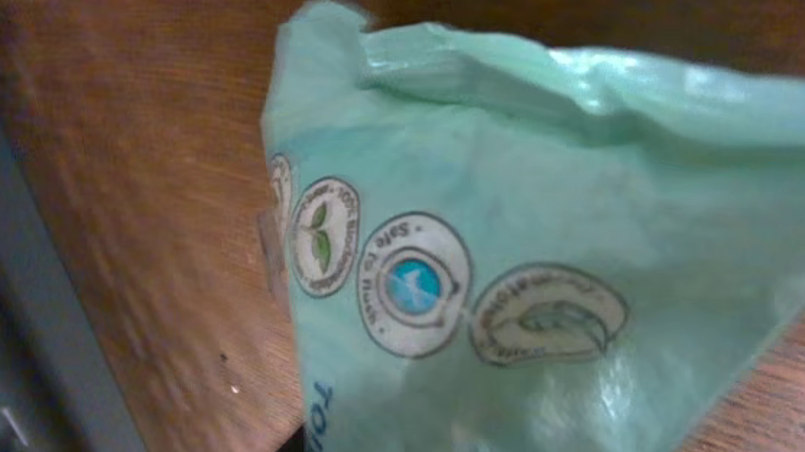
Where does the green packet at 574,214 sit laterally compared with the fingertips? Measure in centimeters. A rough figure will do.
Right by 2 cm

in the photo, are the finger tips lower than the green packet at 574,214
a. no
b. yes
b

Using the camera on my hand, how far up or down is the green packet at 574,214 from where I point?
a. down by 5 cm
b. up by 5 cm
b

